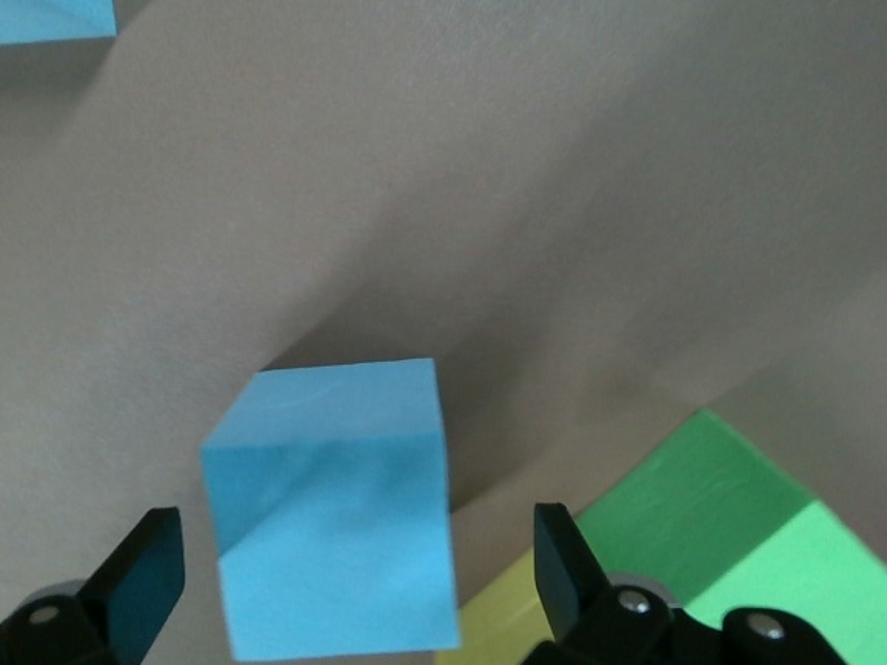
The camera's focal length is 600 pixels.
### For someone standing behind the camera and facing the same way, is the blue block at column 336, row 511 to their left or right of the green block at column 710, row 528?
left

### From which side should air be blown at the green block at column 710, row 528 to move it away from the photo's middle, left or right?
left

